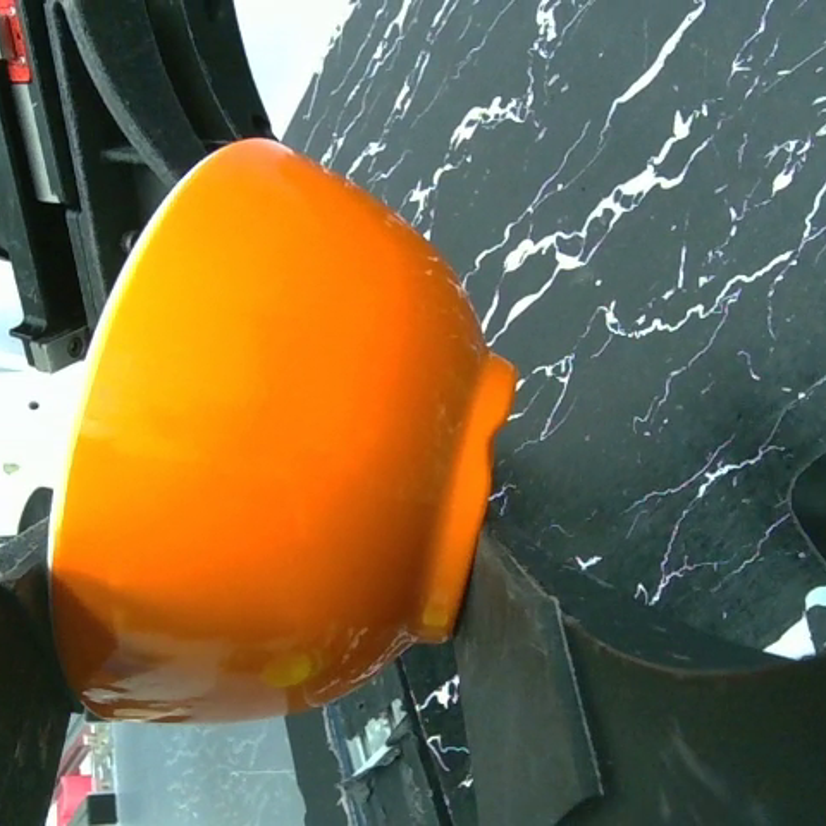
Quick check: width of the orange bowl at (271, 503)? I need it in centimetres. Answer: roughly 6.2 cm
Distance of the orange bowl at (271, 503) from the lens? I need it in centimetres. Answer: roughly 10.2 cm
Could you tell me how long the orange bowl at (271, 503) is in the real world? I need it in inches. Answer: roughly 3.5 in
